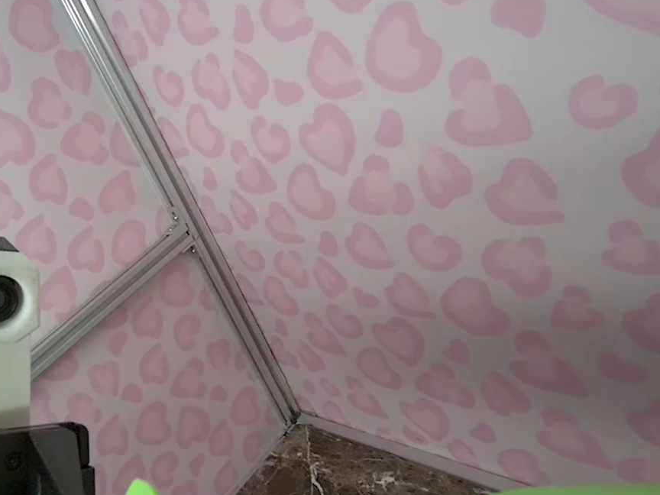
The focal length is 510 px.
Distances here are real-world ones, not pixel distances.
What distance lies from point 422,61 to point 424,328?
0.299 meters

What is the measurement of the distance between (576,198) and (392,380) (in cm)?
35.3

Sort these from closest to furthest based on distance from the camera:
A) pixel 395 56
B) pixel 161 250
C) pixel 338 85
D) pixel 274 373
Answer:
1. pixel 395 56
2. pixel 338 85
3. pixel 161 250
4. pixel 274 373

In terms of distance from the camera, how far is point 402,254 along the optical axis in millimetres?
648

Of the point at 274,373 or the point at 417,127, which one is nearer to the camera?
the point at 417,127

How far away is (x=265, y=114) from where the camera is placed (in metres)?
0.652

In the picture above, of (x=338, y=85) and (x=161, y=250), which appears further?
(x=161, y=250)

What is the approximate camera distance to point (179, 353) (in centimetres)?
82.8

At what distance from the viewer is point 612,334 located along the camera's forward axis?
1.839 ft

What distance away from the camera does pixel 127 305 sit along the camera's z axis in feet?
2.494

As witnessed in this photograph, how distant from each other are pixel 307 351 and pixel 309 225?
24.4 centimetres

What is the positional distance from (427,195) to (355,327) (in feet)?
0.778

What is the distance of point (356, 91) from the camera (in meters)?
0.576

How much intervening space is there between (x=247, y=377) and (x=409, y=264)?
1.372 feet

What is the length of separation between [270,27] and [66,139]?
0.328 meters

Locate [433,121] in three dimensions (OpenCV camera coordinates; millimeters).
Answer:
(85, -105, 549)

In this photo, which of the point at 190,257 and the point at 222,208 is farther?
the point at 190,257

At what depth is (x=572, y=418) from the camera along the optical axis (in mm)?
634

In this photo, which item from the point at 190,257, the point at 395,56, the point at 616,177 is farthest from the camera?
the point at 190,257

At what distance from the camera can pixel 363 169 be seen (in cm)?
61.9

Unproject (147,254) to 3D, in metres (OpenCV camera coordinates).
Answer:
(-0.277, 0.008, 0.760)

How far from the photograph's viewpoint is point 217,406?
885 millimetres

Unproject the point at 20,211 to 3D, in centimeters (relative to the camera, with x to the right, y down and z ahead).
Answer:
(-42.4, -5.4, 64.1)
